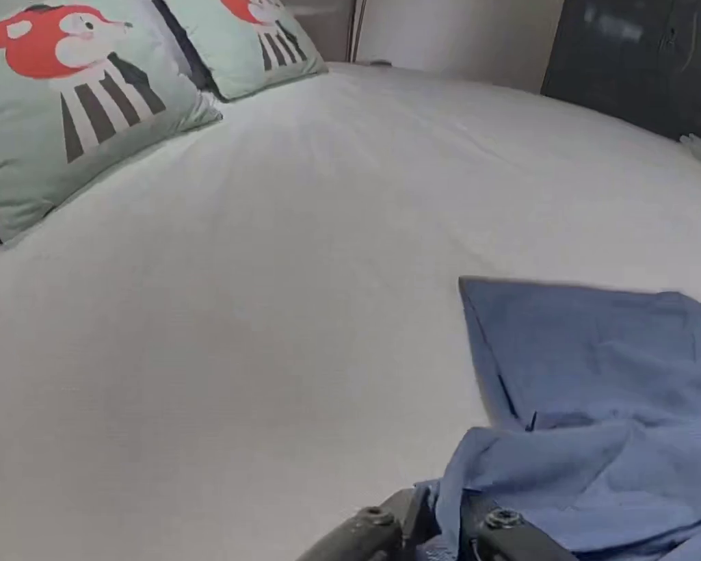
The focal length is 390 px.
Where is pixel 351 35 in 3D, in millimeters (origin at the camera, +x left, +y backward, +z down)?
(79, -2257, -1586)

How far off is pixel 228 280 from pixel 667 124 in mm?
3056

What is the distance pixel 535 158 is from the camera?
533mm

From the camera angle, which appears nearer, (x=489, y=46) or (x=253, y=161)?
(x=253, y=161)

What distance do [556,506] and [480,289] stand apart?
178mm

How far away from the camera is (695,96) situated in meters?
1.784

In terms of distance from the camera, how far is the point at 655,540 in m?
0.114

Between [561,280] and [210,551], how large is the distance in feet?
1.034

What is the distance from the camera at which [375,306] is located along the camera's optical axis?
272mm

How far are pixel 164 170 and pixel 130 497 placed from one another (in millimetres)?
422

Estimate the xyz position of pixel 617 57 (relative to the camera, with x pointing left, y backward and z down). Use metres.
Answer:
(-1.637, -1.916, -1.586)

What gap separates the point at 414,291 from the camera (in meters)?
0.284

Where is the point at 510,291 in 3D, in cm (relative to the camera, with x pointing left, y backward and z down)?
(-12.3, -28.2, 0.7)

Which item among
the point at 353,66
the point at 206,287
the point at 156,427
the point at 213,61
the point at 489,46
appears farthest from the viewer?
the point at 489,46

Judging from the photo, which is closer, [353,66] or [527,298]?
[527,298]

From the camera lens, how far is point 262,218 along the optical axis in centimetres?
36.8

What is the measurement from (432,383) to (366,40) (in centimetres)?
282.7

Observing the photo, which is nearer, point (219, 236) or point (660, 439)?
point (660, 439)

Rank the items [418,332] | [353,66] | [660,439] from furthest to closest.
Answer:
[353,66] > [418,332] > [660,439]

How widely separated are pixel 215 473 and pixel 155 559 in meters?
0.056

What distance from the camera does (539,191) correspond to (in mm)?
436

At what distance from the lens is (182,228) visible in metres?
0.362

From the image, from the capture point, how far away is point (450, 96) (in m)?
0.842
